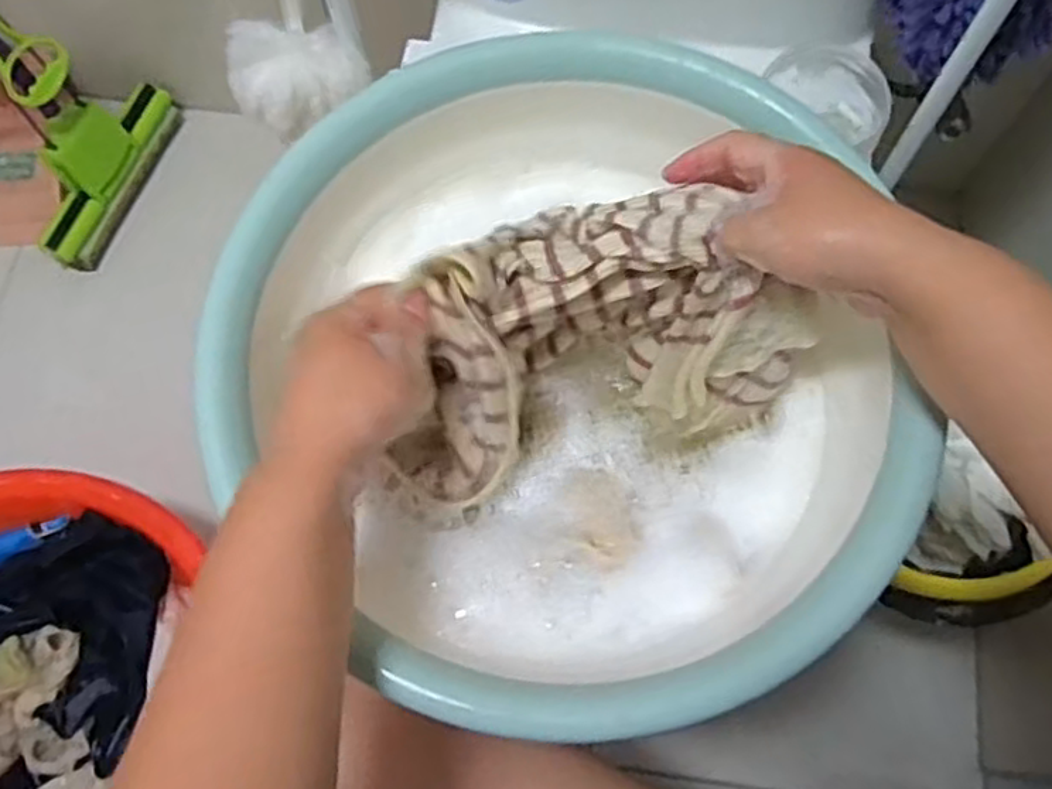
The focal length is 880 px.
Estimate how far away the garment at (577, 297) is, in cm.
48.2
